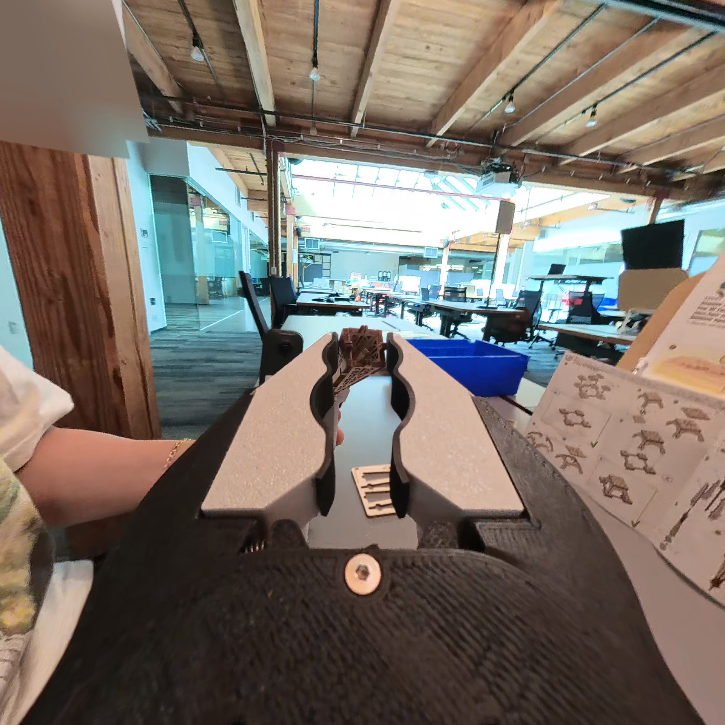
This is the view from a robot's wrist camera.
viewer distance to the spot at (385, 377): 33.0 in
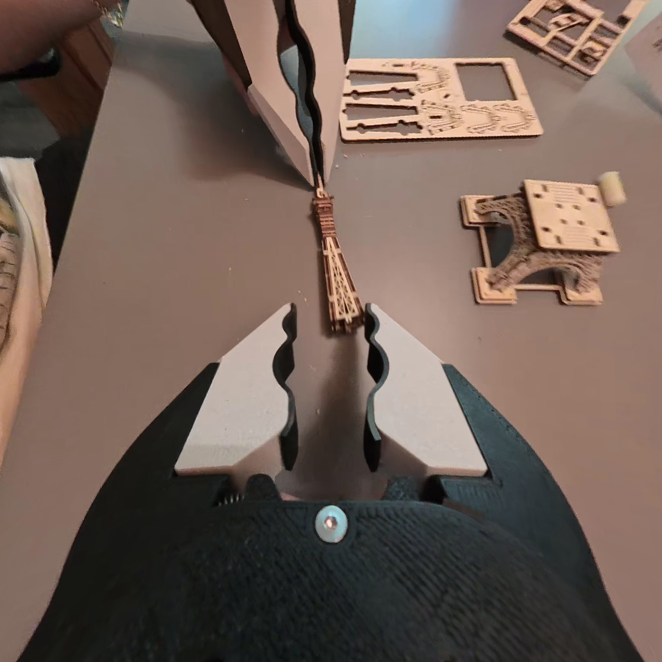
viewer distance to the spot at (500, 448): 2.6 in
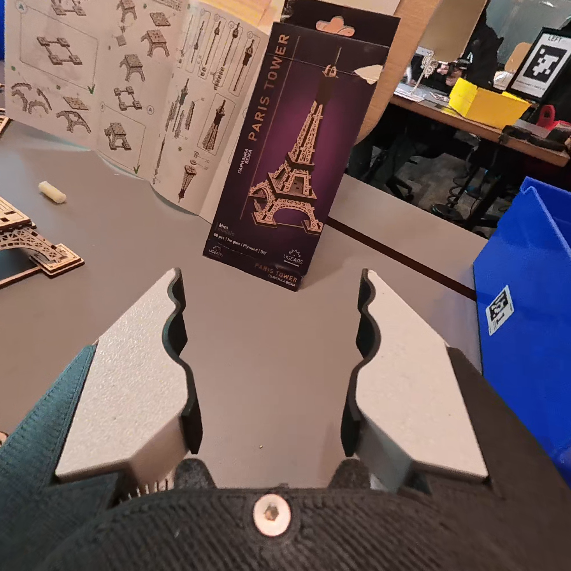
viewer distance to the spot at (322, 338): 9.4 in
